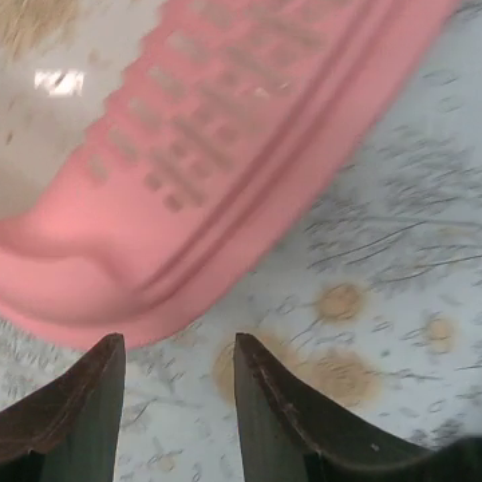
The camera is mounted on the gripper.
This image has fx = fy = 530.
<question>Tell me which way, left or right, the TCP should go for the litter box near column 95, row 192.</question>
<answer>Left</answer>
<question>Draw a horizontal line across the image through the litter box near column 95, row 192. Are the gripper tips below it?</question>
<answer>Yes</answer>
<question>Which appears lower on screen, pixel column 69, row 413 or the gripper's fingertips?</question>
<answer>Pixel column 69, row 413</answer>
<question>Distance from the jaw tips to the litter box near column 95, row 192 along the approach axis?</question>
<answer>2.1 in</answer>
